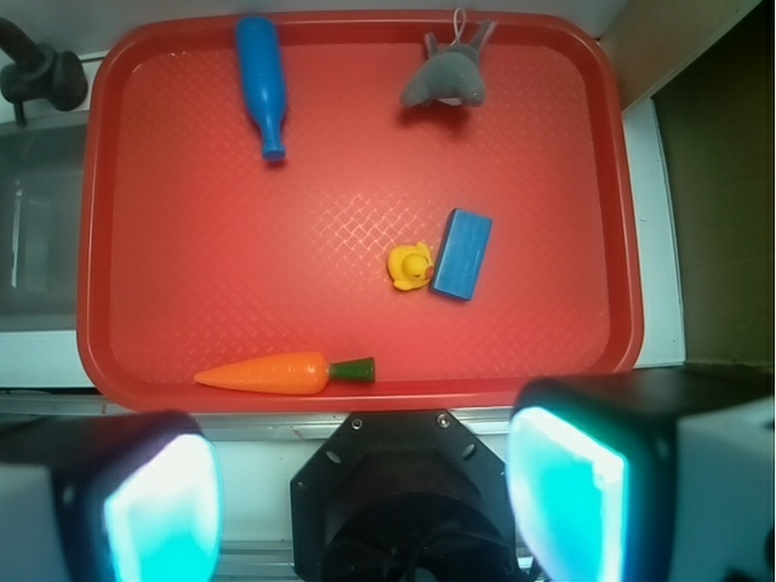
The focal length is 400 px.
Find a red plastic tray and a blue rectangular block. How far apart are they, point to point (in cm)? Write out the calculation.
Red plastic tray: at (146, 363), depth ≈ 29.3 cm
Blue rectangular block: at (462, 255), depth ≈ 28.5 cm
Offset across the image ≈ 24.6 cm
Depth offset = 29.3 - 28.5 = 0.8 cm
Straight-line distance = sqrt(offset across the image^2 + depth offset^2) = sqrt(24.6^2 + 0.8^2) = 24.6 cm
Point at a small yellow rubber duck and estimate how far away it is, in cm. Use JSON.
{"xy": [412, 266], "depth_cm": 27.8}
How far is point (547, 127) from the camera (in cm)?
31.5
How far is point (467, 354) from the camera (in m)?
0.296
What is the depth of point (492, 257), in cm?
30.4
